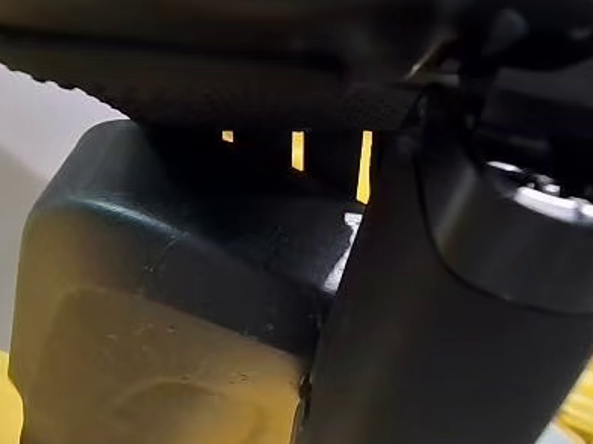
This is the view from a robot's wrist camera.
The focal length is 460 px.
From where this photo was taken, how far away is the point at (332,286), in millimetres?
103
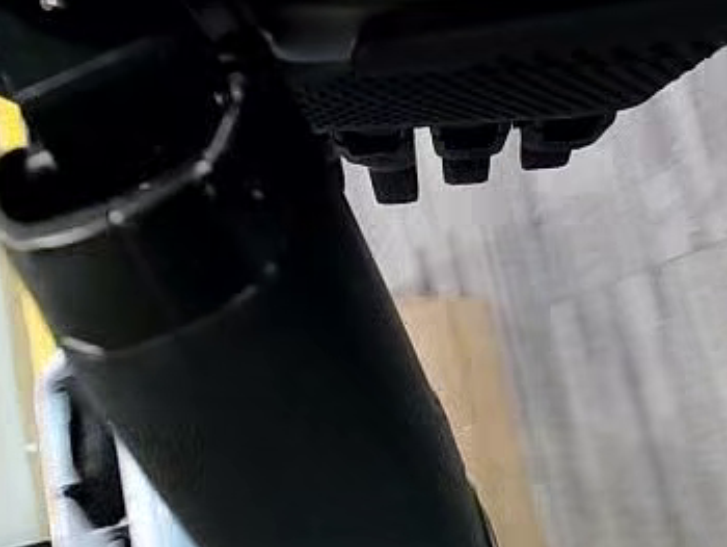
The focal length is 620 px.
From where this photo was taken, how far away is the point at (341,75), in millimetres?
72
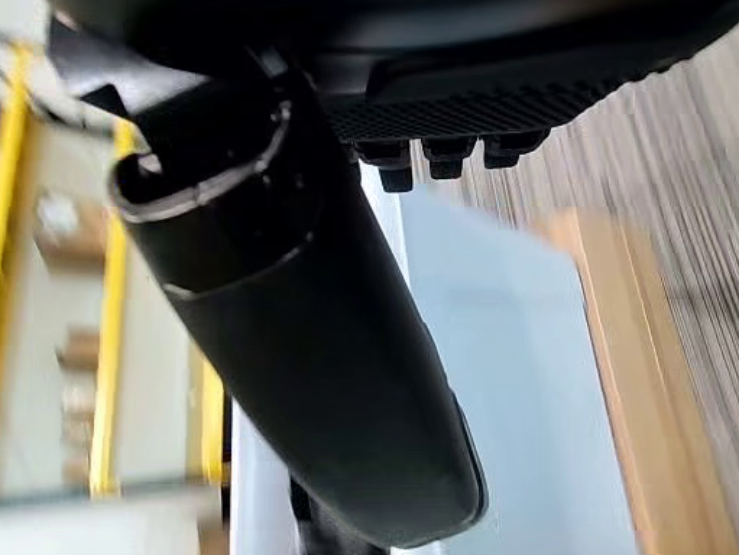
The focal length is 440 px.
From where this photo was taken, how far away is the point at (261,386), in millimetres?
64
